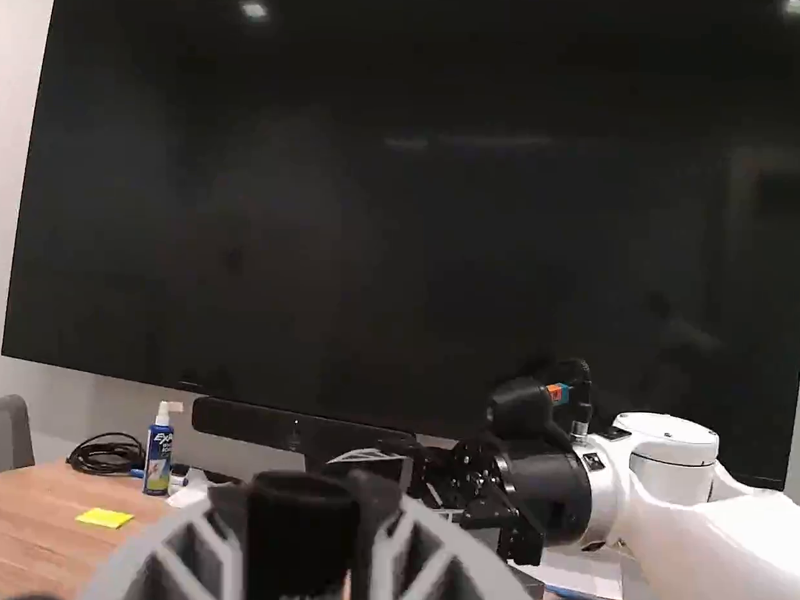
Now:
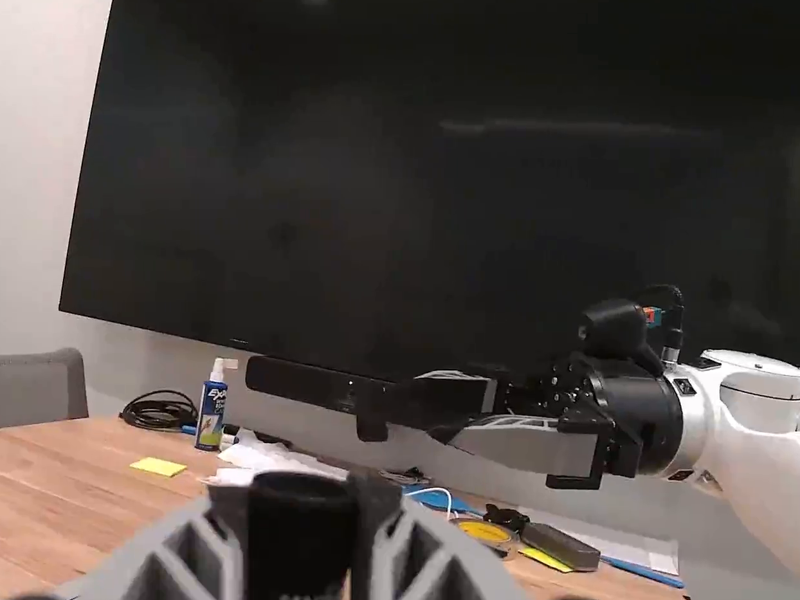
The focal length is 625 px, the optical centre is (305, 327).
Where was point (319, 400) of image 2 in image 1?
[267, 440]
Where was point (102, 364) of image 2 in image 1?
[47, 408]
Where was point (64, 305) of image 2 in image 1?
[7, 349]
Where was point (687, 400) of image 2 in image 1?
[595, 475]
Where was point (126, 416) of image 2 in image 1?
[73, 461]
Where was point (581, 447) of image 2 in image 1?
[491, 540]
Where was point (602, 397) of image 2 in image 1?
[508, 481]
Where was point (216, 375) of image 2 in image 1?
[161, 418]
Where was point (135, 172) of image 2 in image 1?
[75, 213]
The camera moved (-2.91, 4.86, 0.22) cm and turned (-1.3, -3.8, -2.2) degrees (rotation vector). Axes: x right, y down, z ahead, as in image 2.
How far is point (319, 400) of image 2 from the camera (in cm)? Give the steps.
Same point in image 1: (267, 440)
Lens distortion: small
Without the rotation = (267, 440) rotated by (1.3, 3.8, 2.2) degrees = (305, 424)
Shift in y = 424 - 400 = 24 px
Pixels from centre = 424 - 327 = 97 px
Depth = (focal length · move down - pixels from centre · move ahead) / shift = (625 · 4.86 - 97 · 0.22) / 24 = (3037.5 - 21.34) / 24 = 3016.16 / 24 = 125.7 cm
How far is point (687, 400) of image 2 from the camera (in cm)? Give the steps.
Same point in image 1: (595, 475)
Lens distortion: too large to triangulate
Depth by eye ≈ 38.7 cm
